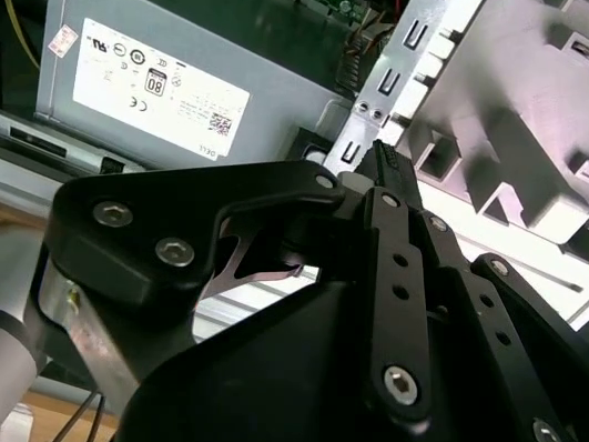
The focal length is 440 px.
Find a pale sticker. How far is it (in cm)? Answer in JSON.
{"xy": [64, 39], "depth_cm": 19.6}
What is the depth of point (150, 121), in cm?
21.5
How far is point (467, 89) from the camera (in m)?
0.353
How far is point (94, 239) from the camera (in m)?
0.071
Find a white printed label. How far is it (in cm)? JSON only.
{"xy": [129, 81], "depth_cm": 20.6}
